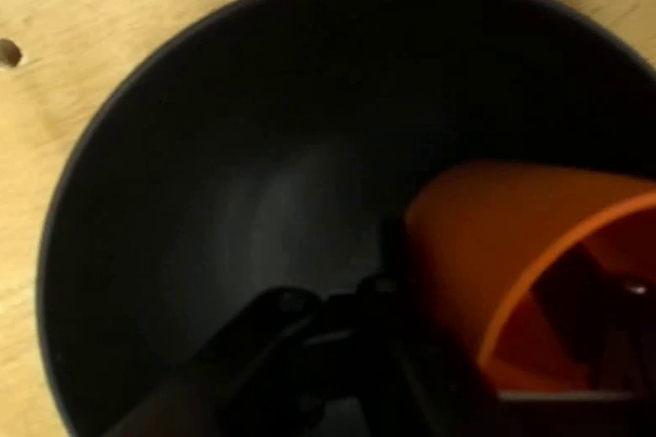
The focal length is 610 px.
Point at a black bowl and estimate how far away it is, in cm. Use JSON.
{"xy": [375, 75], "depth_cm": 18.3}
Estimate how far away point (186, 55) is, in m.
0.133
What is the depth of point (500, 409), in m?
0.083
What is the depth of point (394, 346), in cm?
9.8
